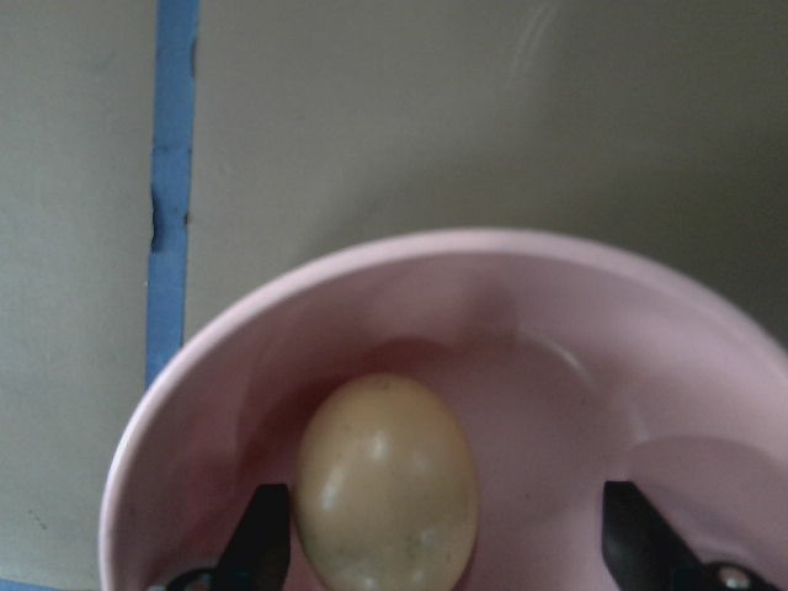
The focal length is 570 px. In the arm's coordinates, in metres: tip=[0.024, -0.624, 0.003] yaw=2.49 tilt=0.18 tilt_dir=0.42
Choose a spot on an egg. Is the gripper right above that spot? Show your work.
Egg: at (387, 480)
Spot straight below the gripper: (441, 499)
Error right in the image ≈ -0.011 m
Error up in the image ≈ 0.028 m
Image right, in the arm's axes = (cos(yaw), sin(yaw)) = (cos(2.49), sin(2.49)) = (-0.795, 0.606)
Image up, in the arm's axes = (-sin(yaw), cos(yaw)) = (-0.606, -0.795)
Move = error right × image right + error up × image up = -0.011 × (-0.795, 0.606) + 0.028 × (-0.606, -0.795) = (-0.008, -0.029) m
Target = tip + move = (0.024, -0.624) + (-0.008, -0.029) = (0.016, -0.653) m
Distance to move = √((-0.008)² + (-0.029)²) = 0.030 m
Lined up (within 0.02 m)? 0.030 ≥ 0.02, so no
